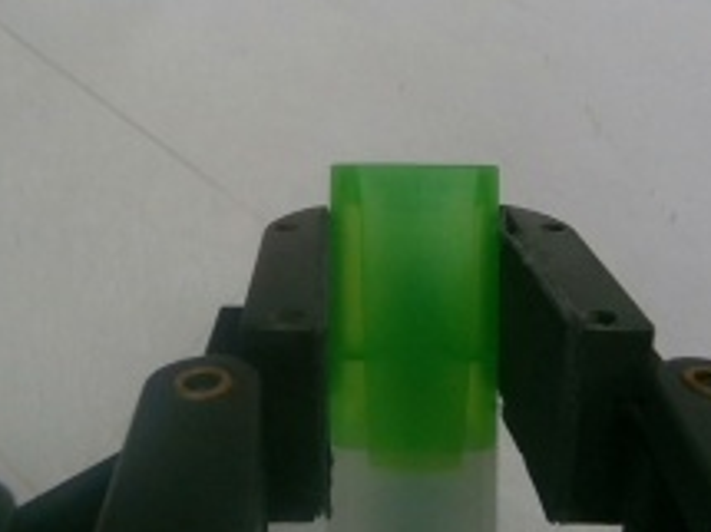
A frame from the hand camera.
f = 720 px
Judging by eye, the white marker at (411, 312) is 3.6 inches from the camera.
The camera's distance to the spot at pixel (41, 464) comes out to 7.5 inches.
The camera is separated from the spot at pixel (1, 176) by 8.7 inches.
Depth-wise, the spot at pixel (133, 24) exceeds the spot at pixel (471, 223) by 5.8 inches.
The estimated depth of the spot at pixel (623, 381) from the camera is 3.0 inches.
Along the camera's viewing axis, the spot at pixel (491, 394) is 3.7 inches out.
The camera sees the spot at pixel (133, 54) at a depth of 9.2 inches.
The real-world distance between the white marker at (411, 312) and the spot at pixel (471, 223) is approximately 0.5 inches.
